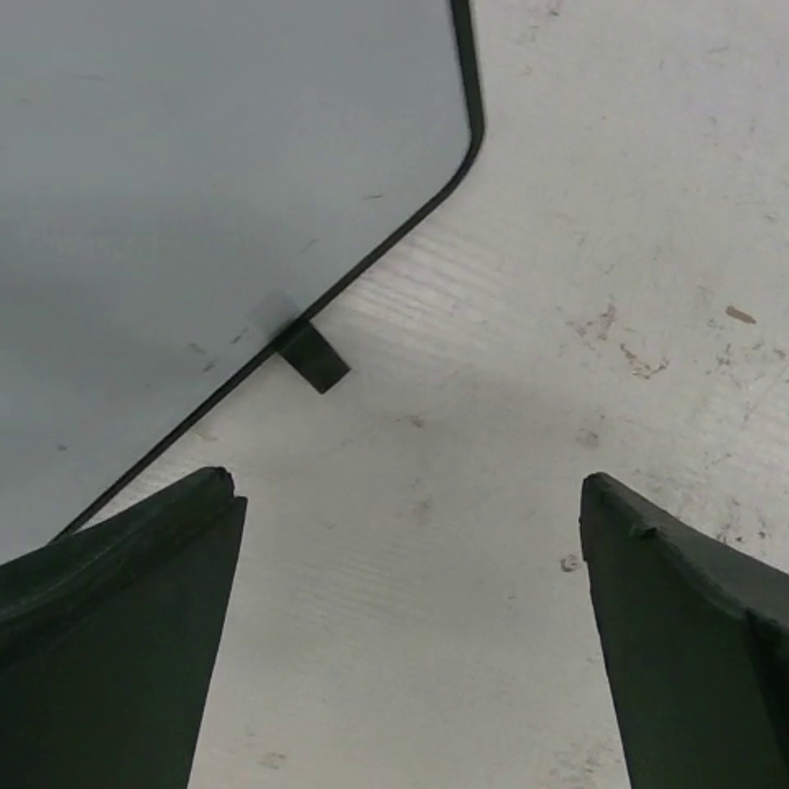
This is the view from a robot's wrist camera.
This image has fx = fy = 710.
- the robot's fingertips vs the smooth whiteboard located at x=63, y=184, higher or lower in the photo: Lower
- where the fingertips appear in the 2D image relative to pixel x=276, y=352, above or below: Below
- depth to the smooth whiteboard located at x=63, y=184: 12 cm
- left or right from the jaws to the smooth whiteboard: Left
